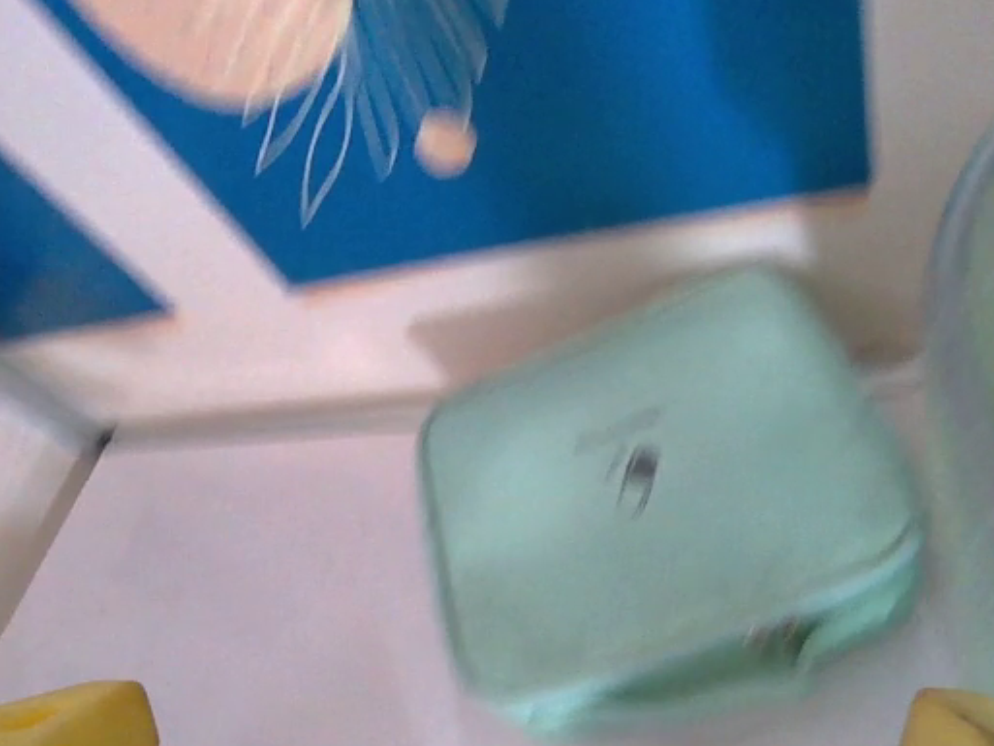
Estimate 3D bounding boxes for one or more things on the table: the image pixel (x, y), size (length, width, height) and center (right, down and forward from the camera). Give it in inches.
mint green zippered case: [690, 504], [9.8, 8.9, 3.6], [3.8, 3.4, 17.3] in

